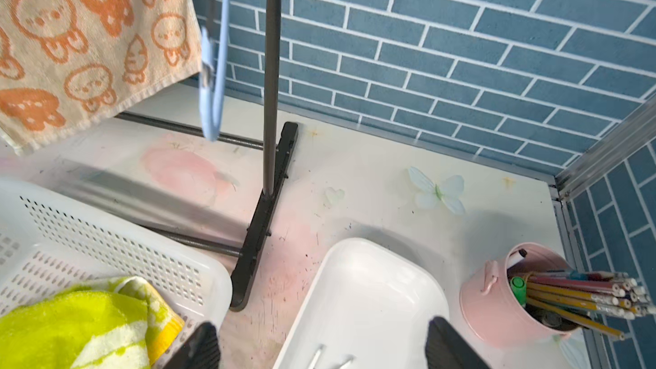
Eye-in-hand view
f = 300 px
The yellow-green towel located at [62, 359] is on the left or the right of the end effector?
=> Left
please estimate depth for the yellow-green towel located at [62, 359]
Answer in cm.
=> 32.0 cm
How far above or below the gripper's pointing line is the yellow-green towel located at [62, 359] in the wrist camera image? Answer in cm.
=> 23.3 cm down
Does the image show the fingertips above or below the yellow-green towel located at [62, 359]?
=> Above
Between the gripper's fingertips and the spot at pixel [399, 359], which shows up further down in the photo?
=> The spot at pixel [399, 359]
